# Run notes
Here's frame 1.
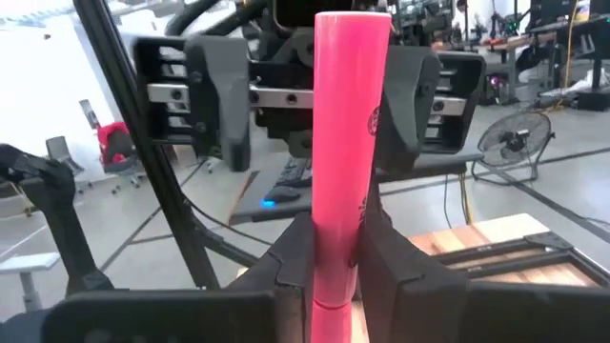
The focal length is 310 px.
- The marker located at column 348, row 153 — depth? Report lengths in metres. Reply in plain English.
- 0.082 meters, roughly.
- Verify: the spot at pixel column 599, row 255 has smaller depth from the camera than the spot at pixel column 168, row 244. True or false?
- True
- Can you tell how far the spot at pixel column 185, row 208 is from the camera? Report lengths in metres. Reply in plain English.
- Estimated at 0.582 meters.
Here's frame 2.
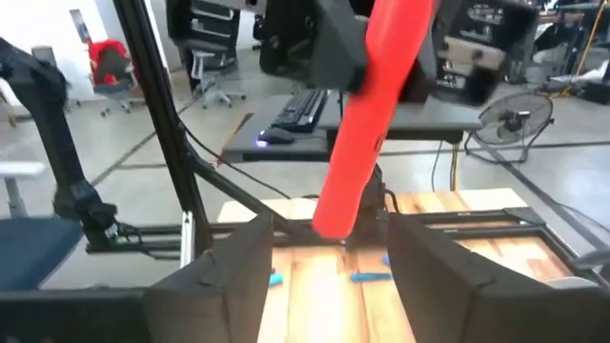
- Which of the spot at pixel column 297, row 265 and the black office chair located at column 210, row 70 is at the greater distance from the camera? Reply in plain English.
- The black office chair located at column 210, row 70.
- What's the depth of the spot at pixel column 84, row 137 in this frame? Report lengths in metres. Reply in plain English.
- About 4.063 meters from the camera.
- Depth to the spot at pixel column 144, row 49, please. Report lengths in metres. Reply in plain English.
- About 0.494 meters.
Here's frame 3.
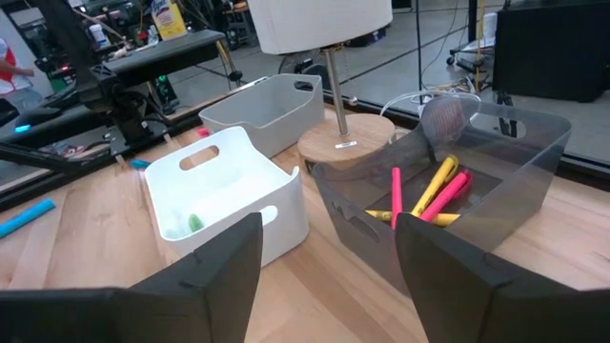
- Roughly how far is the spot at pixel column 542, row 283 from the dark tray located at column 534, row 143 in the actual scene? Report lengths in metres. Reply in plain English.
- Just about 0.287 meters.
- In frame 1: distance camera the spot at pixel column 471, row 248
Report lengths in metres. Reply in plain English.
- It's roughly 0.696 meters from the lens.
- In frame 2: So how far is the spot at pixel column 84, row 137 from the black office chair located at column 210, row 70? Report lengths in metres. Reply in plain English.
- approx 2.411 meters
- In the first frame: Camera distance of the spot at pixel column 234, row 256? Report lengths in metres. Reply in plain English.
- Maybe 0.616 meters.
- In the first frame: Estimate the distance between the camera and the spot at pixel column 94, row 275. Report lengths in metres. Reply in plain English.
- It's 0.683 meters away.
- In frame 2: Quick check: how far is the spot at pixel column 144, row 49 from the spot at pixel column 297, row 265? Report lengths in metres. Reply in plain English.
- Looks like 0.485 meters.
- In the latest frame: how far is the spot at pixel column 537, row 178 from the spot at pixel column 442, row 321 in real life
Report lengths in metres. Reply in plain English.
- Around 0.241 meters, point to point.
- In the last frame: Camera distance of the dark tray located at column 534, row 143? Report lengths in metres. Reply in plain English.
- Estimated at 0.286 meters.
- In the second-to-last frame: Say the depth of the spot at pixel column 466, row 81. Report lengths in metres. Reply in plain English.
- Looks like 0.171 meters.
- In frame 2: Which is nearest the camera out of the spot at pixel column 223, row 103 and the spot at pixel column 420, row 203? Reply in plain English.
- The spot at pixel column 420, row 203, I think.
